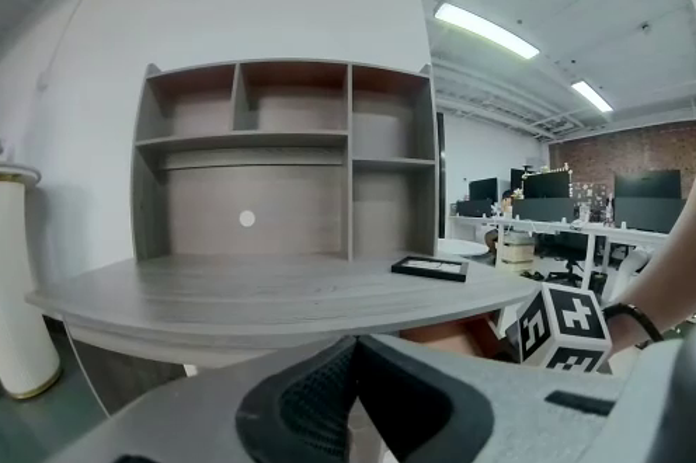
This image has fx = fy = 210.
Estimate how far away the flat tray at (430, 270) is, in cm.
44.9
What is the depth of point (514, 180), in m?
3.52
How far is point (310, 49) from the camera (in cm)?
59.7
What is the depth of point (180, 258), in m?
0.53
